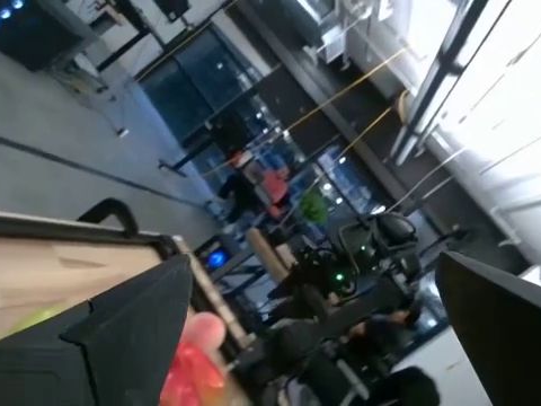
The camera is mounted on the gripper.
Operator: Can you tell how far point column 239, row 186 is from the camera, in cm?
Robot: That's 426.9 centimeters.
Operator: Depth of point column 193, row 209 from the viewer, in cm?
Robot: About 452.5 centimeters.
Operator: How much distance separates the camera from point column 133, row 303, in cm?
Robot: The camera is 7.4 centimeters from point column 133, row 303.
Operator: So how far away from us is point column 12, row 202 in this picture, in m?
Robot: 1.870 meters from the camera.
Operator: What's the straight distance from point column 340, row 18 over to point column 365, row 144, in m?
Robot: Just about 1.540 meters.
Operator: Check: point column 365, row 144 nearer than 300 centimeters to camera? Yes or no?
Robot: No
